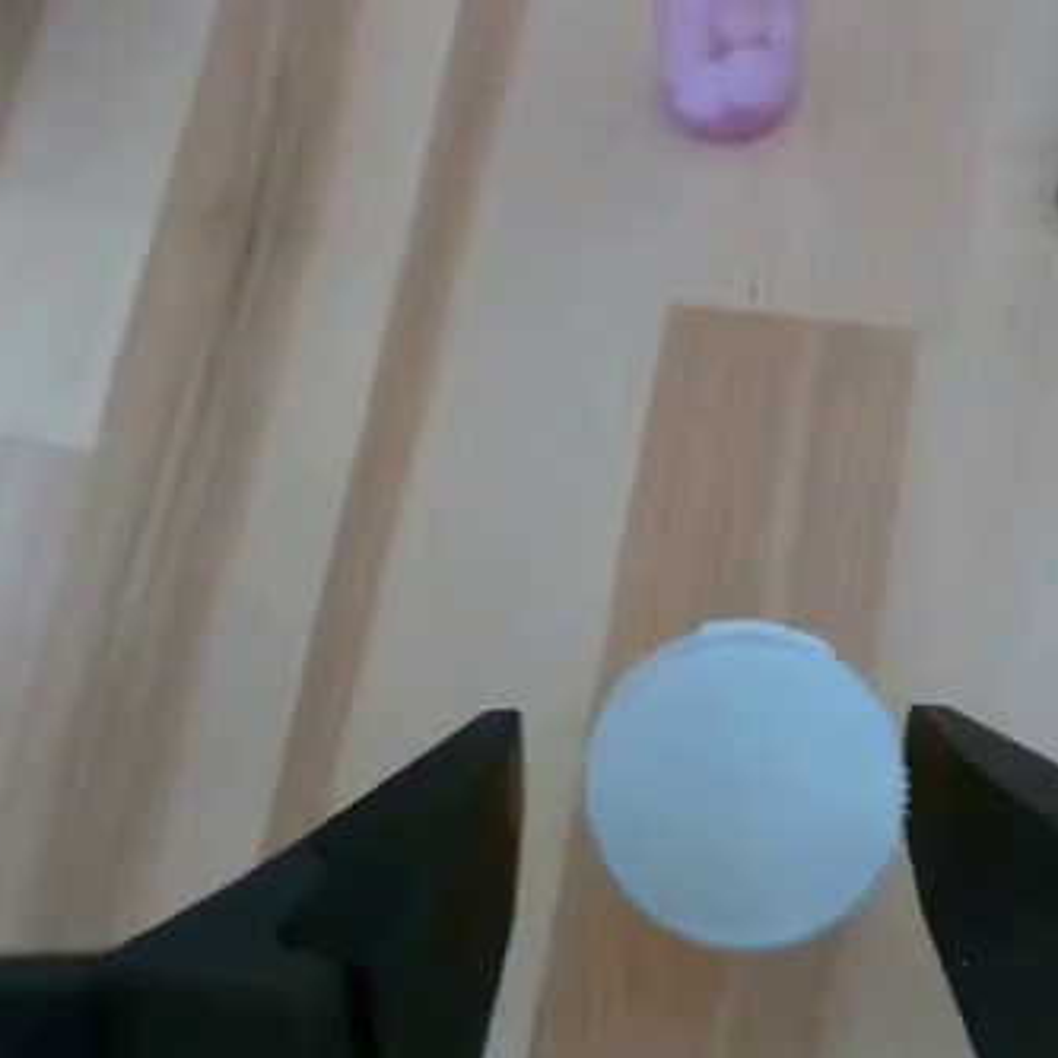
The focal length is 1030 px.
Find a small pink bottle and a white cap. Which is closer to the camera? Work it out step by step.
Small pink bottle: at (710, 49), depth ≈ 16.4 cm
White cap: at (745, 757), depth ≈ 8.2 cm
Compare the depths: 8.2 < 16.4
Closer: white cap
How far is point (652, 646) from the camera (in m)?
0.147
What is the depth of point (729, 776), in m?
0.082
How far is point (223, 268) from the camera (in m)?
0.167
